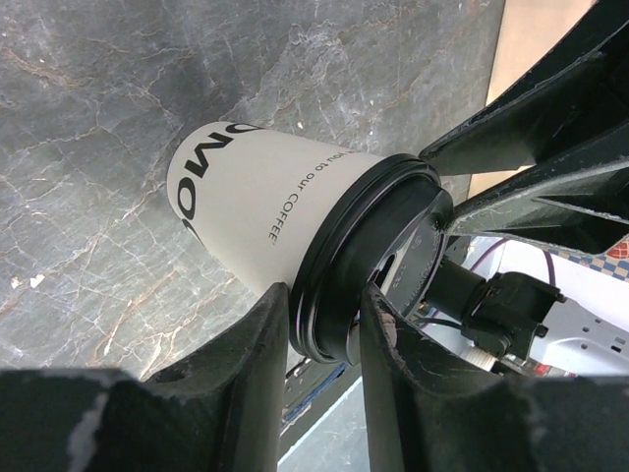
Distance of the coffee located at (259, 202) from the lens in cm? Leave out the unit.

16.4

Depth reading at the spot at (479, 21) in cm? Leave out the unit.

37.5

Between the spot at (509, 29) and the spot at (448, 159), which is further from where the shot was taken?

spot at (509, 29)

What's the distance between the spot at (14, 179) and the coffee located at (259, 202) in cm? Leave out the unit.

9.4

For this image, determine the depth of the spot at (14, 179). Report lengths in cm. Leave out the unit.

16.5

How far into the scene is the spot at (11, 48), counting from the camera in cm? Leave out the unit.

14.8

